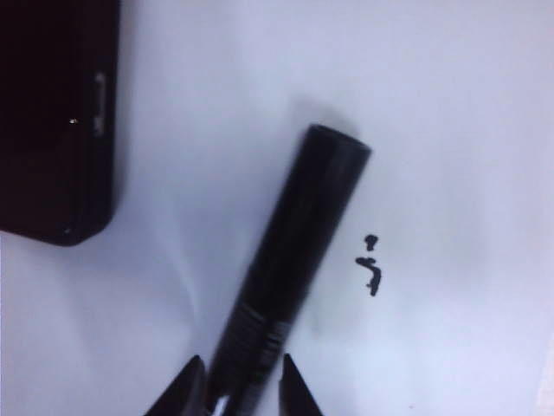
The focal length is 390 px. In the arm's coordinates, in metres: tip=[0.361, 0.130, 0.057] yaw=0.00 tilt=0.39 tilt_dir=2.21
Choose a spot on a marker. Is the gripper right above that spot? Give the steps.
Marker: pixel (291, 269)
Going straight down, the gripper lands at: (255, 343)
Error right in the picture ≈ 0.009 m
Error up in the picture ≈ 0.021 m
Picture right, in the arm's axes = (cos(yaw), sin(yaw)) = (cos(0.00), sin(0.00)) = (1.000, 0.000)
Picture up, in the arm's axes = (-sin(yaw), cos(yaw)) = (0.000, 1.000)
Move = error right × picture right + error up × picture up = 0.009 × (1.000, 0.000) + 0.021 × (0.000, 1.000) = (0.009, 0.021) m
New position = tip + move = (0.361, 0.130) + (0.009, 0.021) = (0.370, 0.151) m
Distance to move = √(0.009² + 0.021²) = 0.023 m
Lined up (within 0.02 m)? 0.023 ≥ 0.02, so no
